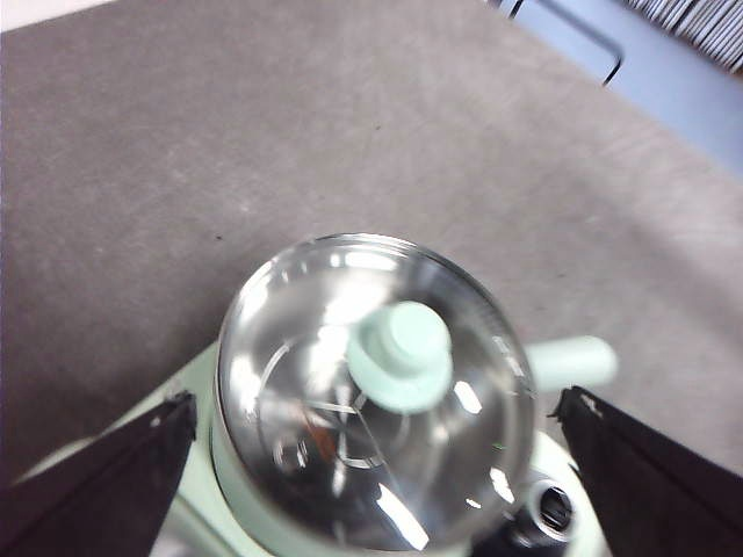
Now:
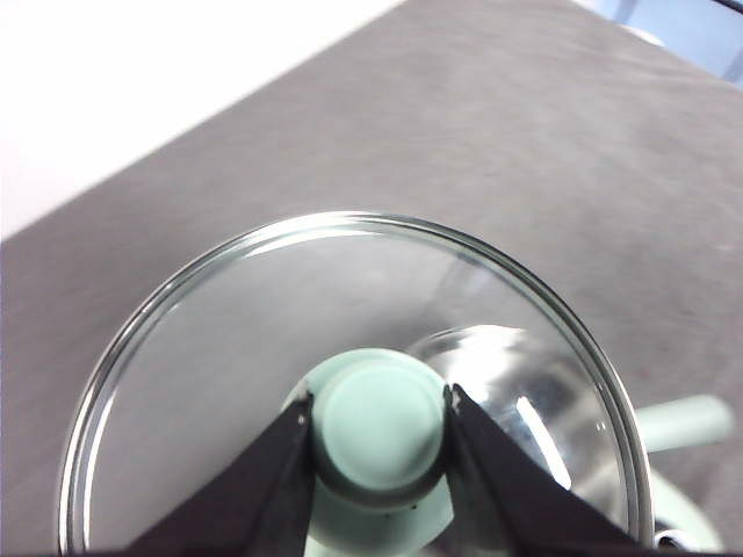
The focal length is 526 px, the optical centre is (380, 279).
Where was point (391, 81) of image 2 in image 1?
[275, 21]
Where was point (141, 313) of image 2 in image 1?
moved
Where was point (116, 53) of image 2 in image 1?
out of view
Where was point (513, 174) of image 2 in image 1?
[400, 130]
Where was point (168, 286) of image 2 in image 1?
moved
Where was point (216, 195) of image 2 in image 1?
[47, 103]
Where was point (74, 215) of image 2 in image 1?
out of view
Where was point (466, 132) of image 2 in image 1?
[353, 83]
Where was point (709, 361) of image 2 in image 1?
[579, 322]
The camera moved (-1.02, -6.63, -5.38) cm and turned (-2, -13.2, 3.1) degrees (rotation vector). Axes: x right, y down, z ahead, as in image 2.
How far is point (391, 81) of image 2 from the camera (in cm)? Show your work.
In image 1: (275, 21)
Lens distortion: small
With the camera's turn undone = (275, 21) rotated by (2, 13.2, -3.1) degrees = (383, 7)
Parallax in y = 7 - 81 = -74 px
Pixels from centre = 7 - 279 = -272 px
Depth = (focal length * move down - pixels from centre * move ahead) / parallax = (526 * (-6.63) - (-272) * (-5.38)) / (-74) = (-3487.38 - 1463.36) / (-74) = -4950.74 / (-74) = 66.9 cm
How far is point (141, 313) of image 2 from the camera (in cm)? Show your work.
In image 1: it moved, so can't triangulate
Depth by eye ~ 15.2 cm
